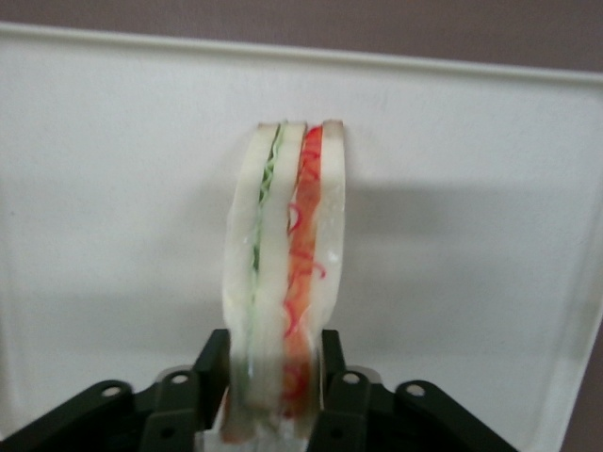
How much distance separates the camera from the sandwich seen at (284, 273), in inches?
~5.7 in
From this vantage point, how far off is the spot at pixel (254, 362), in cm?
~14.1 cm
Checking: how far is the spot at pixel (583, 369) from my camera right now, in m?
~0.242 m
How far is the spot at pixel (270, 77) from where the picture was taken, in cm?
~19.4 cm
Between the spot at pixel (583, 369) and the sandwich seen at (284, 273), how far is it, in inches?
~9.0 in
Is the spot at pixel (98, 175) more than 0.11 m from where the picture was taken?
yes
